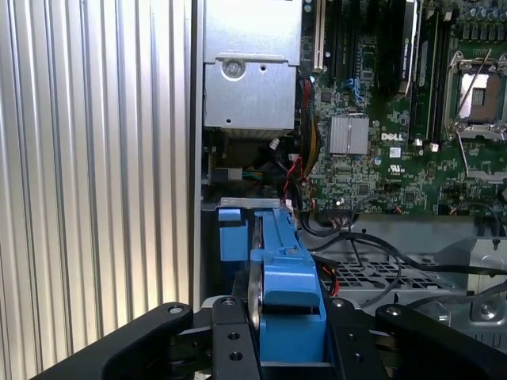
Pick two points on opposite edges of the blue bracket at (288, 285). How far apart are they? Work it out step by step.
Physical span ≈ 2.0 cm
Edge pixels: (263, 288), (319, 283)
Span in pixels = √((319 - 263)² + (288 - 283)²) = 56 px
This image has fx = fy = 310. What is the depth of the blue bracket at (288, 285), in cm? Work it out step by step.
Distance = focal length · physical span / span in pixels = 310 · 2.0 / 56 = 11.1 cm
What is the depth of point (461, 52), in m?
0.36
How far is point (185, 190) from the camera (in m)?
0.39
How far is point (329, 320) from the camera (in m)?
0.10
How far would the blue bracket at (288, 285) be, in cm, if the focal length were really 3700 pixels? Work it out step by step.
Distance = focal length · physical span / span in pixels = 3700 · 2.0 / 56 = 132.1 cm
